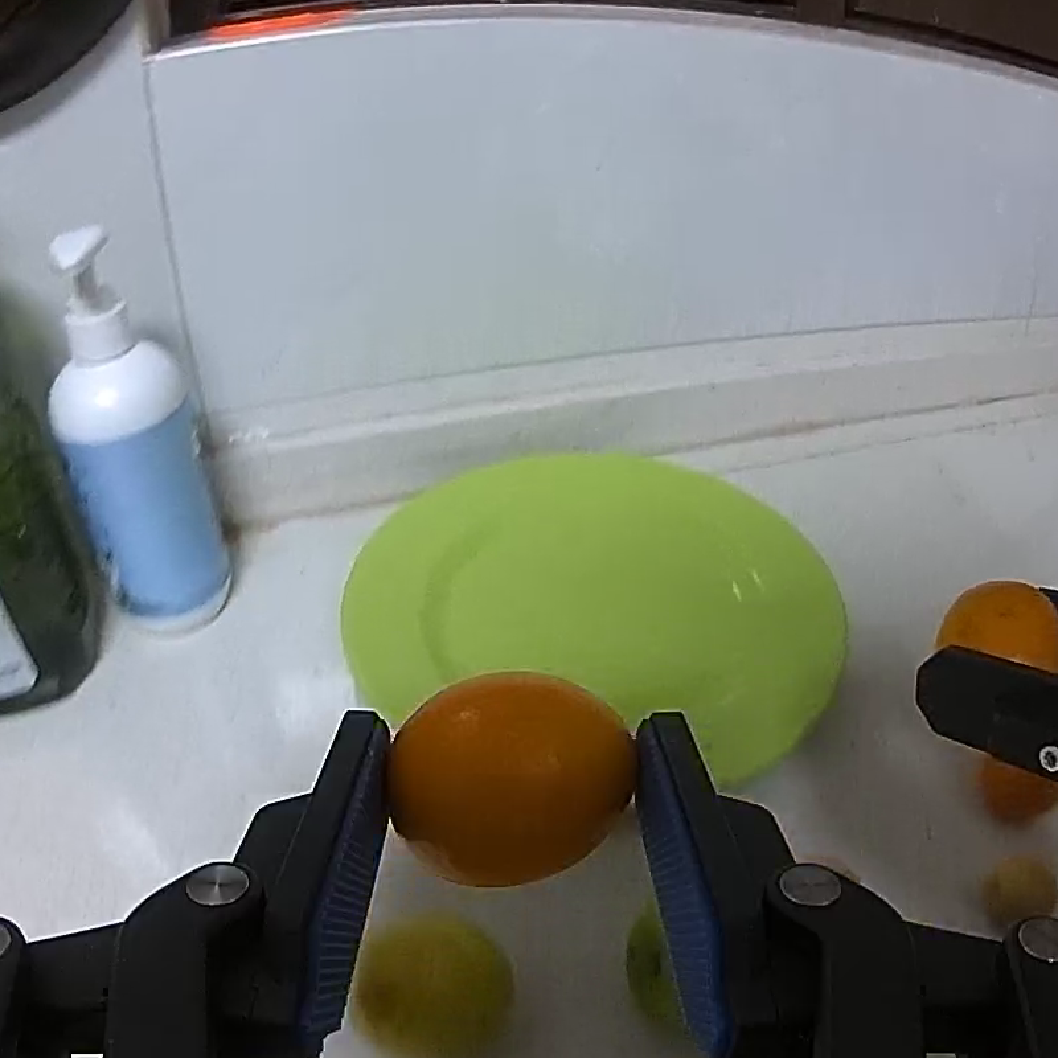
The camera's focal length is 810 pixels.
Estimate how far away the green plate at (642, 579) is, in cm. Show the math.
True size ≈ 22.2 cm
Opposite edges: (358, 559), (842, 653)
Size in the image = √((842 - 358)² + (653 - 559)²) = 493 px
Distance from the camera = focal length × true size / size in the image = 810 × 22.2 / 493 = 36.5 cm
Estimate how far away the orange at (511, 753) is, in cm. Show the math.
True size ≈ 3.1 cm
Opposite edges: (511, 673), (511, 885)
Size in the image = 885 - 673 = 212 px
Distance from the camera = focal length × true size / size in the image = 810 × 3.1 / 212 = 11.8 cm
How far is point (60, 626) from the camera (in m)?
0.316
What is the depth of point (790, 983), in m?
0.065
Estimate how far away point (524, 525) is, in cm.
41.3
